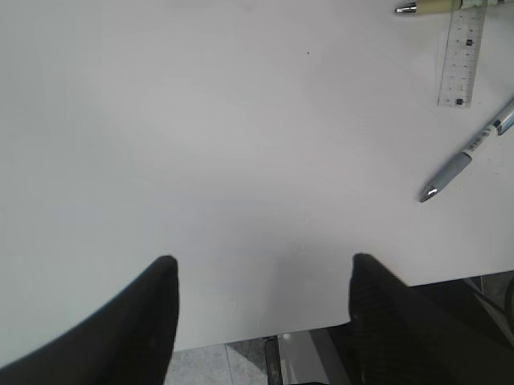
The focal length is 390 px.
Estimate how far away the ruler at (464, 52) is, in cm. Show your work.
Physical size ≈ 2.9 cm
Endpoints: (445, 50), (478, 55)
Size in the image = √((478 − 445)² + (55 − 50)²) = 33 px
Distance from the camera = focal length × physical size / size in the image = 390 × 2.9 / 33 = 34.3 cm
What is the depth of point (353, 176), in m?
0.35
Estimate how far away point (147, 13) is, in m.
0.34
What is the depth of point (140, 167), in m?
0.34
